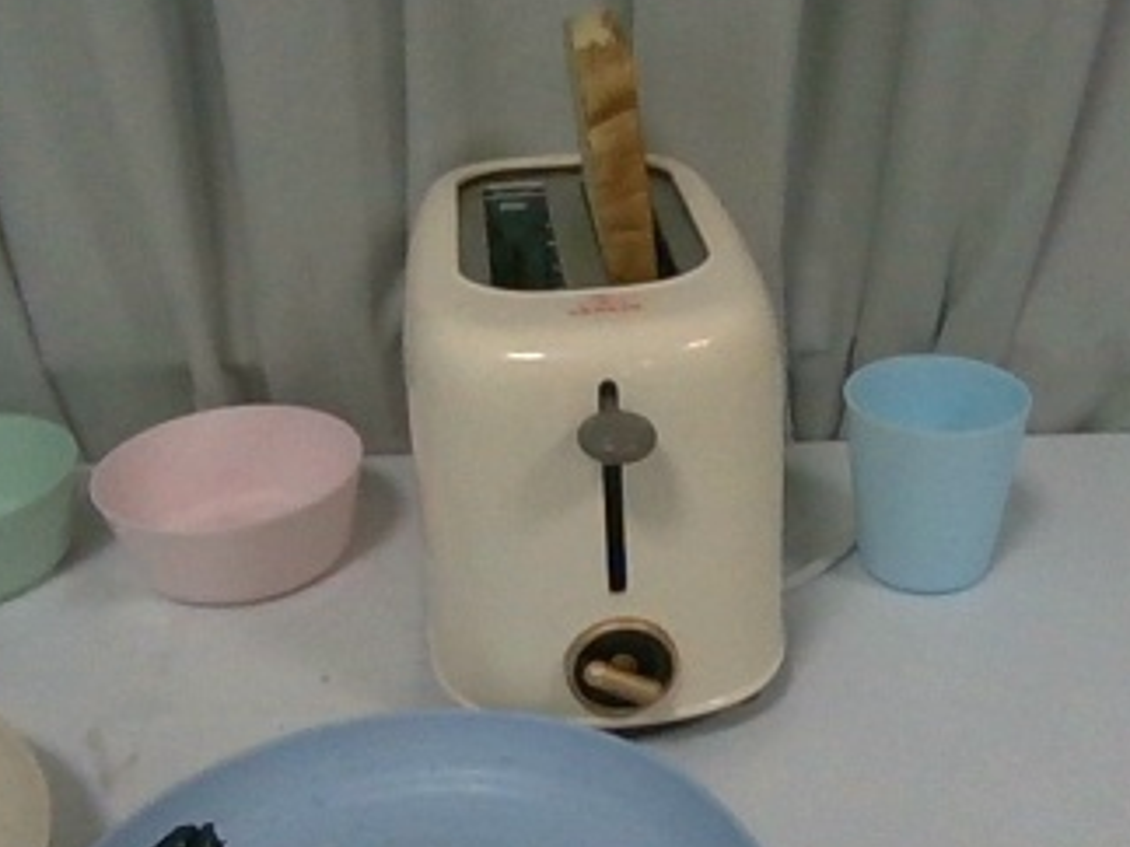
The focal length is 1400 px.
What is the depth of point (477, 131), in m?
0.607
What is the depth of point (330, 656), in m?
0.571
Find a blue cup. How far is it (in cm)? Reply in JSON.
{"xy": [942, 474], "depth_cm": 56.1}
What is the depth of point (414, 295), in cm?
48.9
